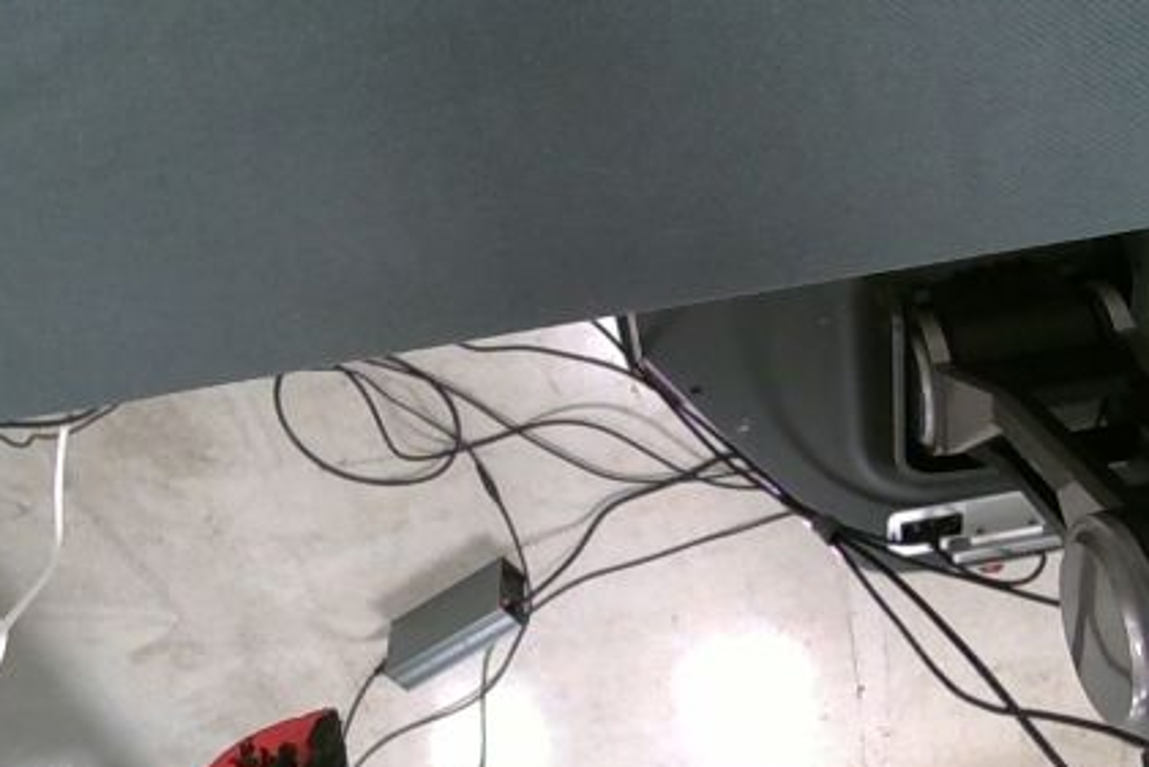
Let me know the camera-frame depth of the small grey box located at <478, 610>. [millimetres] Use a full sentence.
The range from the camera to the small grey box located at <478, 610> is 1510 millimetres.

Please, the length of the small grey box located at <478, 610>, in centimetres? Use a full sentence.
Measured along its longest side, the small grey box located at <478, 610> is about 23.6 centimetres.

